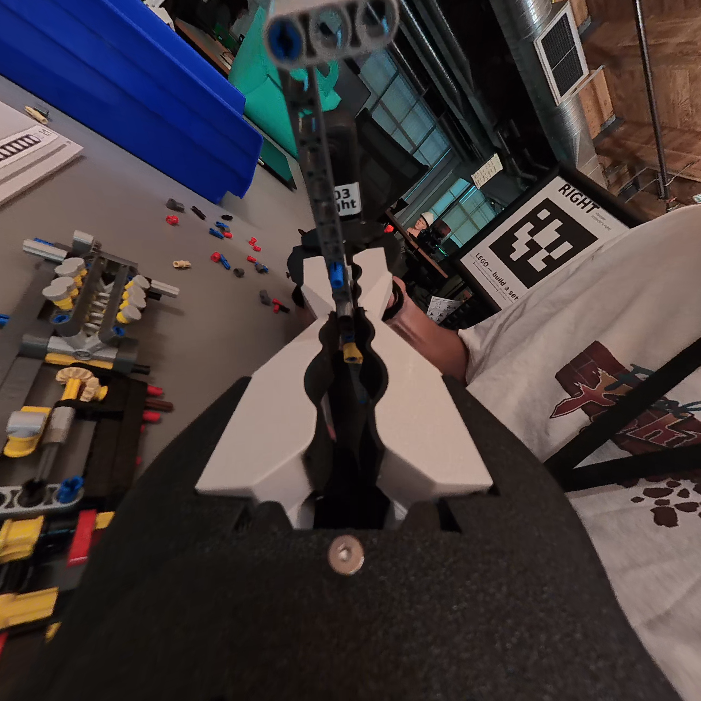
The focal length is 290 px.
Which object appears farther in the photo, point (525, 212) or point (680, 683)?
point (525, 212)

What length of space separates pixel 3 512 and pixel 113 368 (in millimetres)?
76

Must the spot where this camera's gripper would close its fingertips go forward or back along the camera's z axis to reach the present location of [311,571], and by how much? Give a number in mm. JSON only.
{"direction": "back", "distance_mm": 105}

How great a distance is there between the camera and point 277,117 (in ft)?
3.421

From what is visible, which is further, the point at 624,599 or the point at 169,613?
the point at 624,599

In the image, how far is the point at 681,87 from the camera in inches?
106.96

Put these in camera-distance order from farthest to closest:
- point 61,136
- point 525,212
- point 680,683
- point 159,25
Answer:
point 525,212 > point 159,25 > point 61,136 > point 680,683

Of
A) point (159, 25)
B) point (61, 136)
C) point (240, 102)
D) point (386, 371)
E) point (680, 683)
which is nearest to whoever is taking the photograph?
point (386, 371)

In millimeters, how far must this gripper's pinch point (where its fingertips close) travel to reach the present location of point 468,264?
700

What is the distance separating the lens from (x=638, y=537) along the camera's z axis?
0.210m

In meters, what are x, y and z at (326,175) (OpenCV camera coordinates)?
(-0.007, -0.052, 0.087)

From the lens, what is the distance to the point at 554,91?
9.701ft

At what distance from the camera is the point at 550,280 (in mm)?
368

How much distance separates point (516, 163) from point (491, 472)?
6393 millimetres

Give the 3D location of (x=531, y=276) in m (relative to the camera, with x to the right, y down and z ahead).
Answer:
(0.405, -0.166, 0.659)

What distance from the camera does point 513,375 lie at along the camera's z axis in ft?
1.056

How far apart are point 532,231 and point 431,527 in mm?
792

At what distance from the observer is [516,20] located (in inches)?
106.42

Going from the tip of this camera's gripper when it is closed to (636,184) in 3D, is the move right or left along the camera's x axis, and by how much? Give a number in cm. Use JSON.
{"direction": "right", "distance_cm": 374.4}

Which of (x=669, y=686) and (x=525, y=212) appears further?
(x=525, y=212)

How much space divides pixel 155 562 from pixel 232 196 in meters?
0.481

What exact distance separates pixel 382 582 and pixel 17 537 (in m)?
0.107

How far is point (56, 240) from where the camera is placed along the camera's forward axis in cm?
18.3

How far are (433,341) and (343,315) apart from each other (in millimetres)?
294

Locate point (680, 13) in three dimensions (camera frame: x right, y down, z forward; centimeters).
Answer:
(271.9, -277.9, 242.4)

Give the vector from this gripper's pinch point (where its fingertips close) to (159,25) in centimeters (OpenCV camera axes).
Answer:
(-24.4, -40.2, 22.4)

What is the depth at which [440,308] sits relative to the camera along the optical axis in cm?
249.2
